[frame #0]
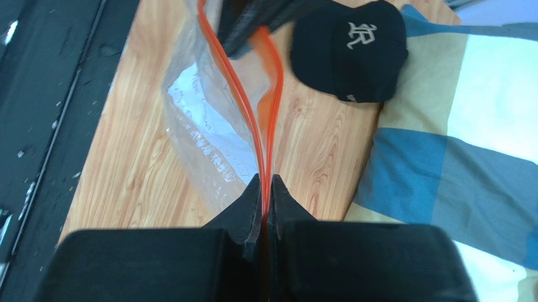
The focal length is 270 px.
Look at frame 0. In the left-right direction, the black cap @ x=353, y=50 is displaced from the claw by 5.7 inches to the right.
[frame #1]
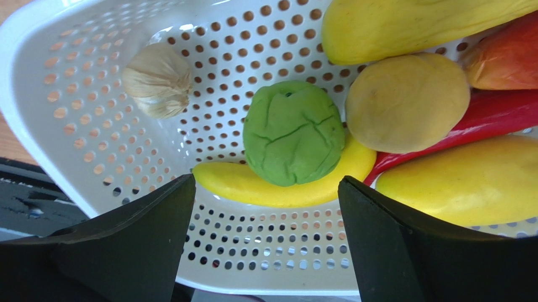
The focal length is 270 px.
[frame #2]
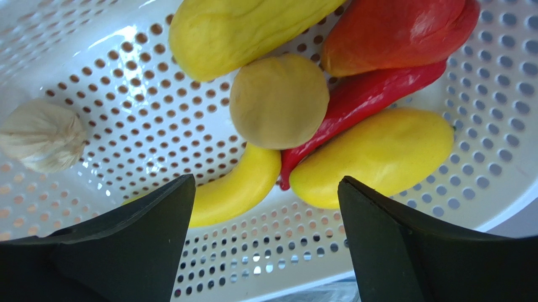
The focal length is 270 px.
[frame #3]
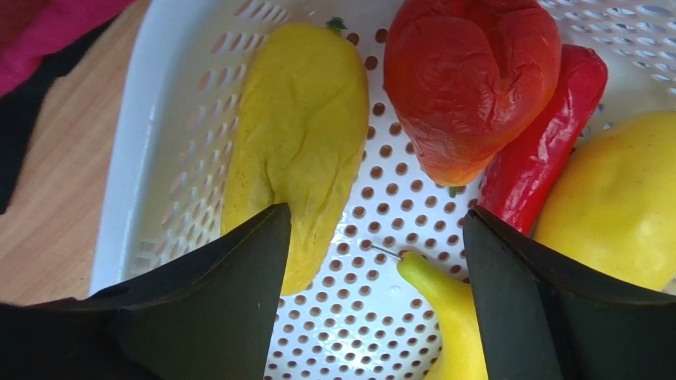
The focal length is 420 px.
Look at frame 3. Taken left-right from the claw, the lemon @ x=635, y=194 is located 4.0 inches to the right.
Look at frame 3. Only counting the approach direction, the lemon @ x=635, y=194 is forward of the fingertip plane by 0.5 inches.
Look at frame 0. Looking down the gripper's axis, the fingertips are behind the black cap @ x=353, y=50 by 12.9 inches.
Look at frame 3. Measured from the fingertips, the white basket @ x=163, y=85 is 3.1 inches away.
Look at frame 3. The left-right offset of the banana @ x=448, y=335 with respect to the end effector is 1.5 inches to the right.
